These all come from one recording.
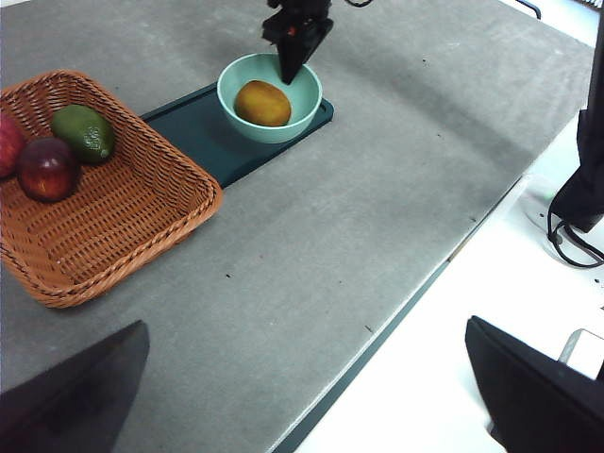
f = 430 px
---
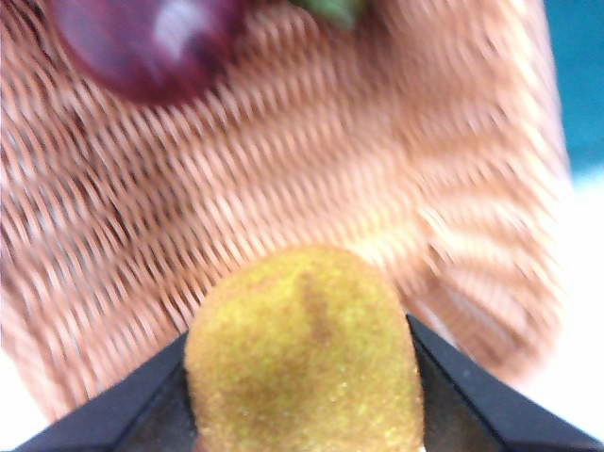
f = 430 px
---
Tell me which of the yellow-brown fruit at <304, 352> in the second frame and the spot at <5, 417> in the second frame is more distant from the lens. the spot at <5, 417> in the second frame
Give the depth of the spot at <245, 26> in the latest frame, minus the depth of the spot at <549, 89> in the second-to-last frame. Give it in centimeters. -59.4cm
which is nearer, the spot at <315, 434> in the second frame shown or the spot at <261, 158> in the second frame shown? the spot at <315, 434> in the second frame shown
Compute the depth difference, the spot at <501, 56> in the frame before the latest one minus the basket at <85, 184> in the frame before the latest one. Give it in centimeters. 32.4cm
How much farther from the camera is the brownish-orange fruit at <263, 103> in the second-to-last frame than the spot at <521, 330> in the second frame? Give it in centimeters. 39.0cm
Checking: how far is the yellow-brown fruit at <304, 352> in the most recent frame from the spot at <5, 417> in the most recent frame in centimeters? 23.4cm
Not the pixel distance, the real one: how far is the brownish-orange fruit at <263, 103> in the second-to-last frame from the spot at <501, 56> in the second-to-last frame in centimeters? 52.6cm
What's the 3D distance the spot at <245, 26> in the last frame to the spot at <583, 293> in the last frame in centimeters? 20.8cm
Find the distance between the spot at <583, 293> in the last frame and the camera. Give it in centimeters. 22.1cm
